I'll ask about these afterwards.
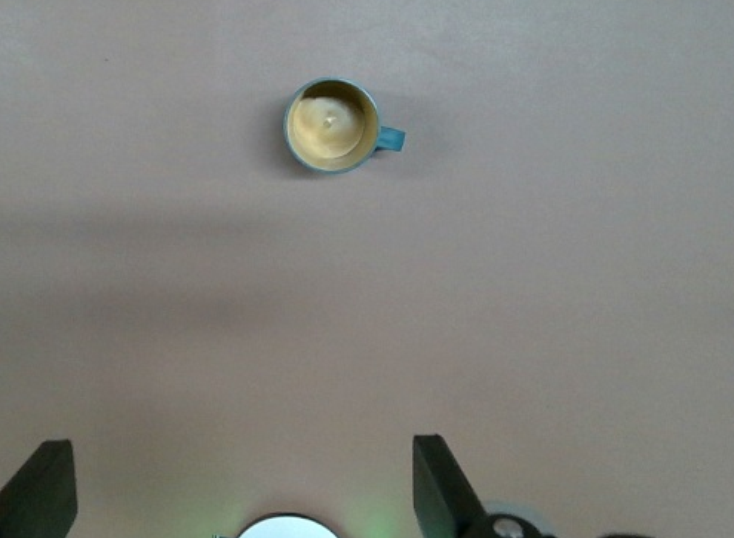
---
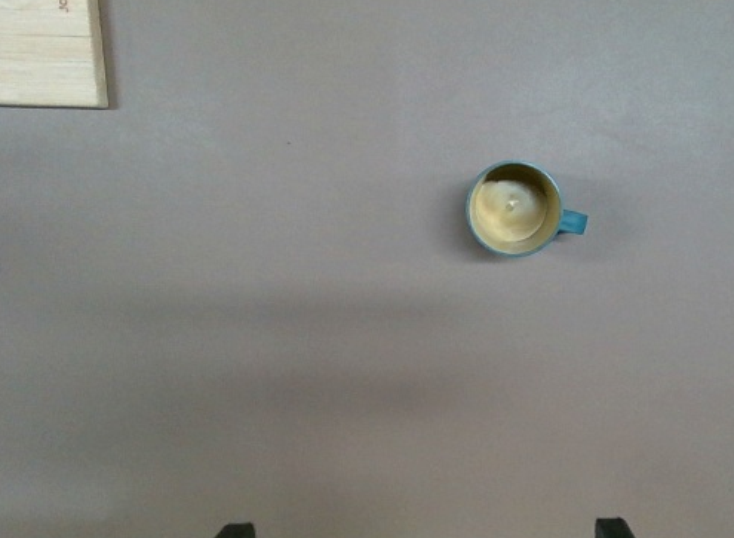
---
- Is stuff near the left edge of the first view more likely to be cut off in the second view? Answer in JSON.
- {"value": "no"}
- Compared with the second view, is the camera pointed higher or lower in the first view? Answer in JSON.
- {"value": "lower"}
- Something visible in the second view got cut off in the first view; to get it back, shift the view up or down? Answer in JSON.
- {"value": "up"}
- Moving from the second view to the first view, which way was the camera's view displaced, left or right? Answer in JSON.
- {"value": "right"}
